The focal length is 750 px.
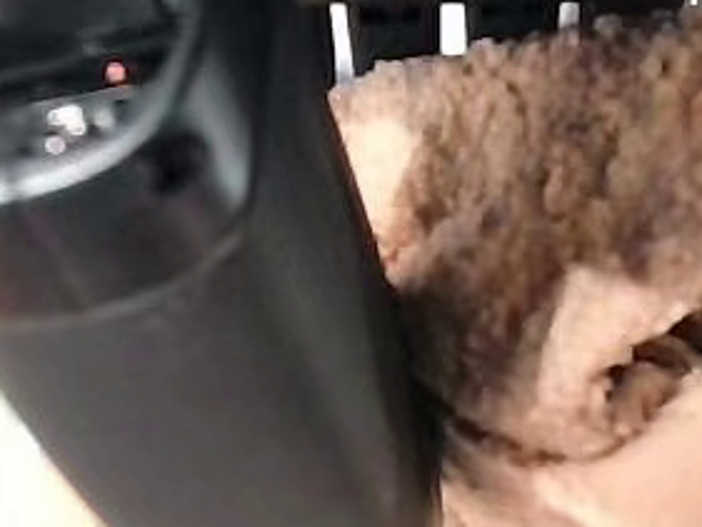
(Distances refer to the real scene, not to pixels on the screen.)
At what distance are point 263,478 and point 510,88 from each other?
4.5 centimetres

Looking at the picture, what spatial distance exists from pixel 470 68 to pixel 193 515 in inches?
2.07

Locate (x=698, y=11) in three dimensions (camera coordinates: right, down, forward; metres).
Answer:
(0.032, -0.023, 0.066)

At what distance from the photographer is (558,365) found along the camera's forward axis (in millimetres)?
74

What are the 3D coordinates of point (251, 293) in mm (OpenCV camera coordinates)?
(-8, 2, 61)

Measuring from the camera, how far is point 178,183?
0.179 ft

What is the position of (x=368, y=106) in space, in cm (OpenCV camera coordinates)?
(0.2, -1.9, 9.1)

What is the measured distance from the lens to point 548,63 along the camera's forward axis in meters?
0.073

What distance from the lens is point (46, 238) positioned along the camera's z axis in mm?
55

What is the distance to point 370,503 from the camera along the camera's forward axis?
0.075 m

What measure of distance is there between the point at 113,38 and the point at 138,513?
0.143 ft

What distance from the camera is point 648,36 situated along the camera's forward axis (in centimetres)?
6.7

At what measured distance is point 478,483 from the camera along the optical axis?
89 millimetres

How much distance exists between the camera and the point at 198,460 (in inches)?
2.78

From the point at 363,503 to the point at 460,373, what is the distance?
0.053ft

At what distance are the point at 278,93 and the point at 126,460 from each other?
0.036 meters

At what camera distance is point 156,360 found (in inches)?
2.49

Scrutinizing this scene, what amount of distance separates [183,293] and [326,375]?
16 millimetres
